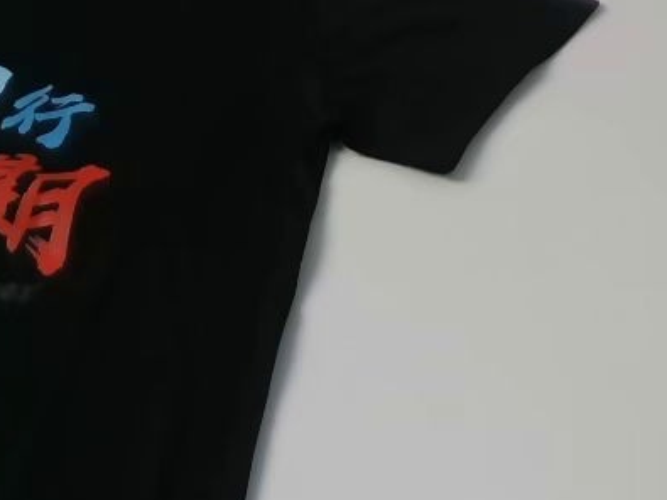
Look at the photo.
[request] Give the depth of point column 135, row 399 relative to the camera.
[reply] roughly 0.424 meters
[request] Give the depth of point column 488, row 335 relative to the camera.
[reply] roughly 0.444 meters
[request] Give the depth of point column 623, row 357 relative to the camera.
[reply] roughly 0.436 meters
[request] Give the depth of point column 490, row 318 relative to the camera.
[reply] roughly 0.449 meters
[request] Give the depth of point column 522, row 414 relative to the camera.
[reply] roughly 0.420 meters
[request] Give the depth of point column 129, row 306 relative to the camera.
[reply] roughly 0.454 meters
